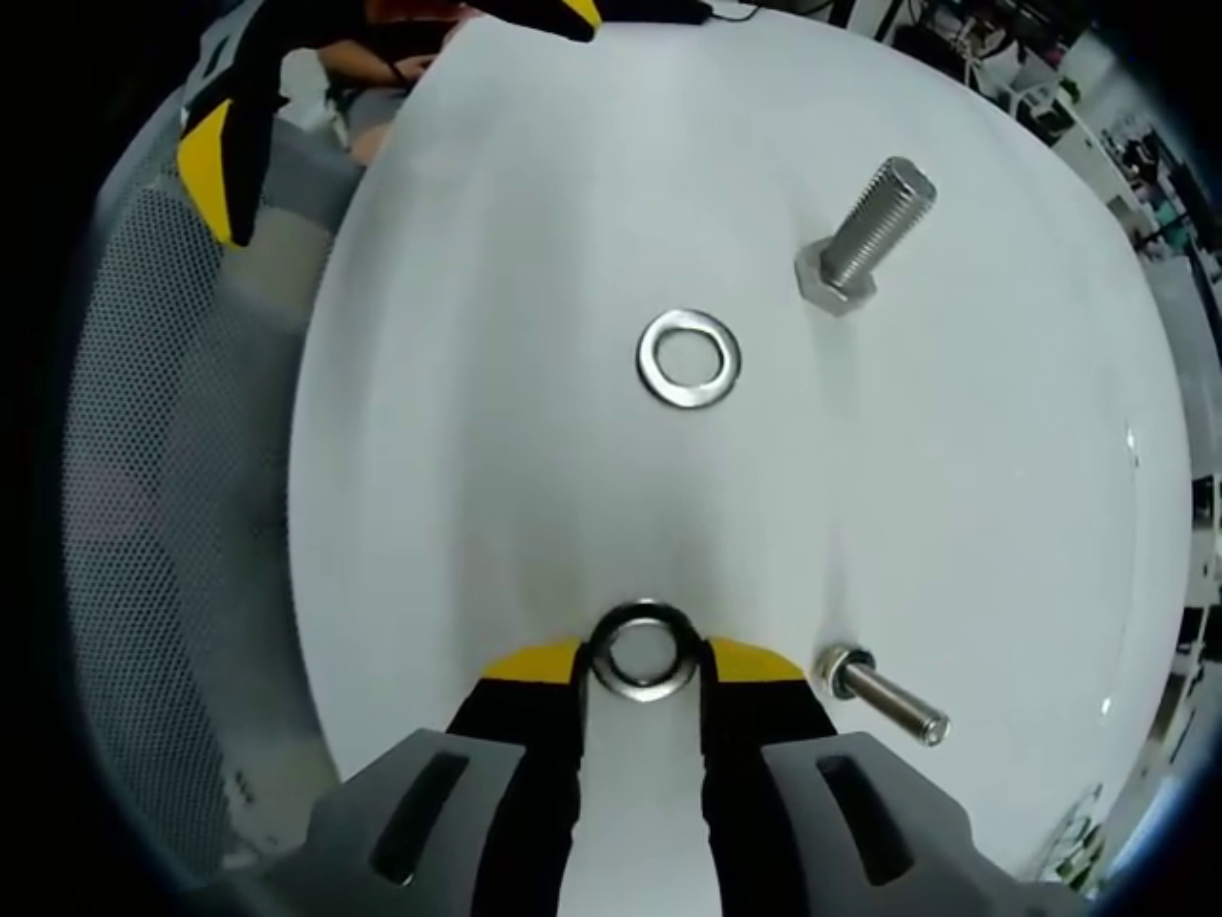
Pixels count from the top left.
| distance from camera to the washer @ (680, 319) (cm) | 13.4 |
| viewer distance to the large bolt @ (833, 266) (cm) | 11.8 |
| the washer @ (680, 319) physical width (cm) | 3.5 |
